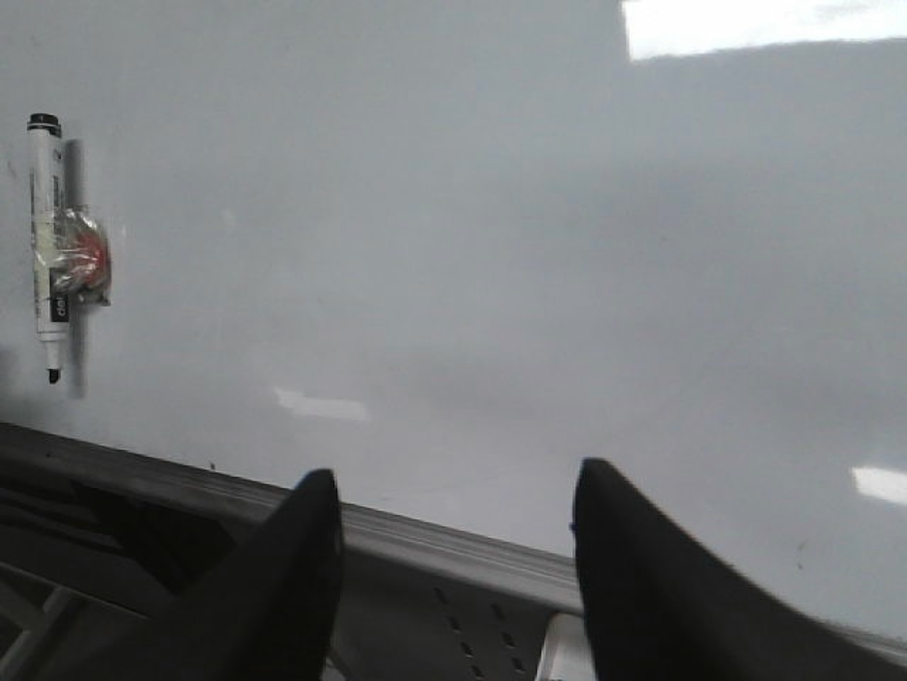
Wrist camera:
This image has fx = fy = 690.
Operator: in gripper-cam coordinates, is the white marker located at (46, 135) an up move or a down move?
Robot: up
Operator: Work out how far the gripper fingertips are from the whiteboard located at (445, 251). Report lengths in meters. Leave out the unit.
Robot: 0.198
Operator: Work out how far left or right the white marker is from the claw. Report lengths in meters. Leave out the unit. Count right as positive.
Robot: -0.220
